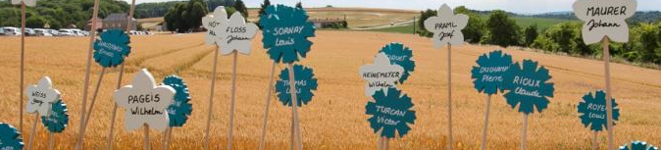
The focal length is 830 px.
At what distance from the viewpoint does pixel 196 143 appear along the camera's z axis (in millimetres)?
10435

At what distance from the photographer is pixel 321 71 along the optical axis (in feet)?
94.1

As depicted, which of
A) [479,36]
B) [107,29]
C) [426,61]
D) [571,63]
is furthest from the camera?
[479,36]

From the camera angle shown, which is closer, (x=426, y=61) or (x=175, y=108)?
(x=175, y=108)

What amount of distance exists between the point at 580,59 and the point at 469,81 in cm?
3060

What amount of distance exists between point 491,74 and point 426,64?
33091 millimetres

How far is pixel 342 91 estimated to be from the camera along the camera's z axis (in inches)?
838

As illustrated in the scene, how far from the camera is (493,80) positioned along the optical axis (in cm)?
401

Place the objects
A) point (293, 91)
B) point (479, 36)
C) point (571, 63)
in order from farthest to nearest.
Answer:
point (479, 36) > point (571, 63) > point (293, 91)

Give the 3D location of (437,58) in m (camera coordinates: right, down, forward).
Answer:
(5.64, -0.87, 42.78)

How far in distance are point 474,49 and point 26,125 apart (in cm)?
4538

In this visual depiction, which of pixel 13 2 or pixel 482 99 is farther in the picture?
pixel 482 99

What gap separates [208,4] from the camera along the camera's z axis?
1579 inches

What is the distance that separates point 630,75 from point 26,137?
37256mm

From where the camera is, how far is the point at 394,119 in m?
3.74

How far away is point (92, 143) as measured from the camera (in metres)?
10.3

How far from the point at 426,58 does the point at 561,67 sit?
8.08 meters

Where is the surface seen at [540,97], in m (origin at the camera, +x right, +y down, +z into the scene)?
(1.01, 0.11, 3.91)

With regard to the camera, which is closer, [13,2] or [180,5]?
[13,2]

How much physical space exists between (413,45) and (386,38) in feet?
21.5

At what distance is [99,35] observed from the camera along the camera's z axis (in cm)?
446

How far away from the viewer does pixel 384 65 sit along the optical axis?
4171mm

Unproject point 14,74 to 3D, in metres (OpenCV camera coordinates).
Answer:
(-7.94, -0.03, 21.53)
